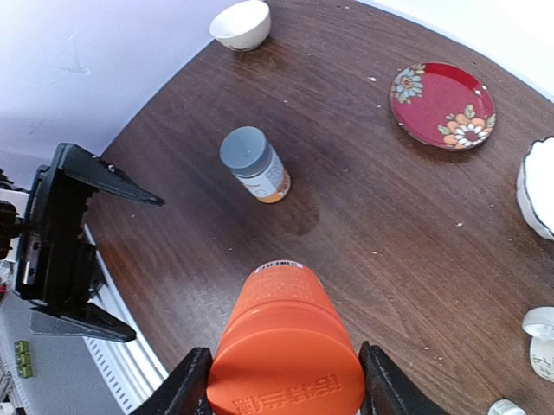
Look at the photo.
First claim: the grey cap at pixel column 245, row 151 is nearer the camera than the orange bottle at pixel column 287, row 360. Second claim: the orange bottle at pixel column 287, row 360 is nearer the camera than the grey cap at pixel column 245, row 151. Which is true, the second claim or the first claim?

the second claim

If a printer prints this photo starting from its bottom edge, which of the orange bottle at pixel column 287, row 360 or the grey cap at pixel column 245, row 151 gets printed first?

the orange bottle

